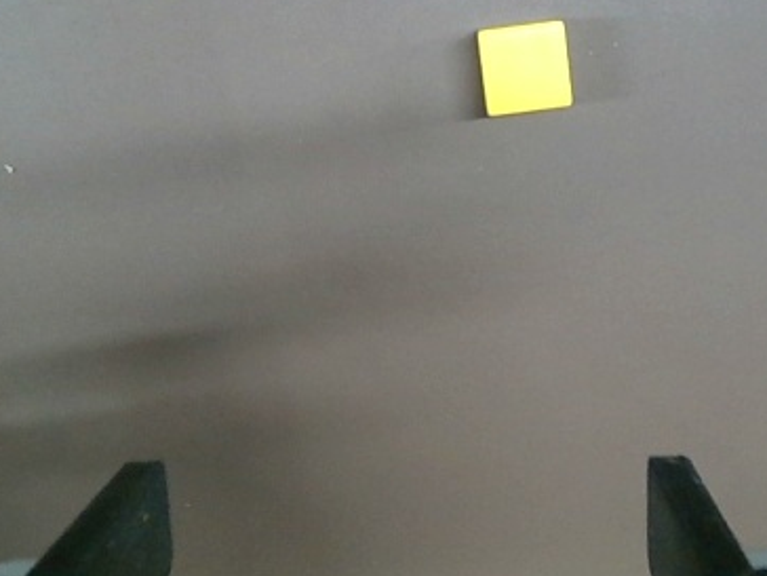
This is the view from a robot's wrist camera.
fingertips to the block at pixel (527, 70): 0.365 m
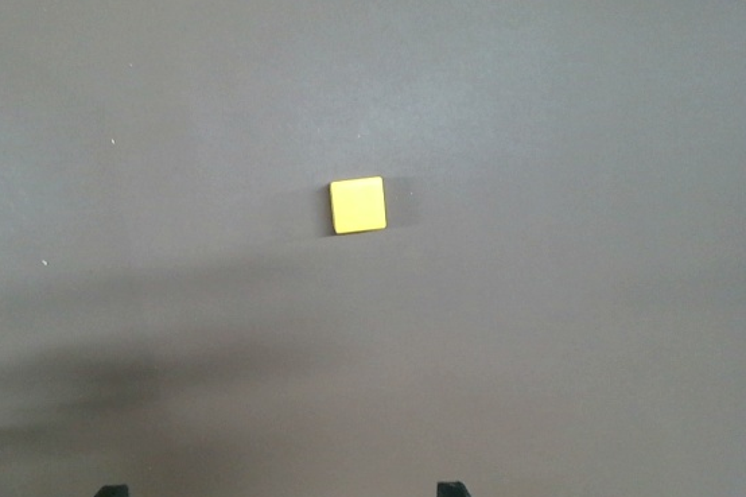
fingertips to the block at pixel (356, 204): 0.413 m
